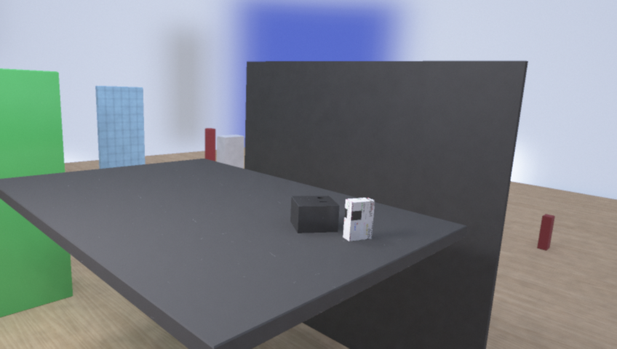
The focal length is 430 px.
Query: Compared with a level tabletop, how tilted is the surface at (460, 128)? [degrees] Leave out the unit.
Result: 90
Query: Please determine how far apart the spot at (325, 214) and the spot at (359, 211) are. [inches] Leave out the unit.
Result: 3.2
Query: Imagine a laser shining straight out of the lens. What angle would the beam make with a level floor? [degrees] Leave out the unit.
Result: 11
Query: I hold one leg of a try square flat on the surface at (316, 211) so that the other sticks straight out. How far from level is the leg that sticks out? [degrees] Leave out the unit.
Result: 0
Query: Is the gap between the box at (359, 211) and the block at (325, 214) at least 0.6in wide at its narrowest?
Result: Yes.
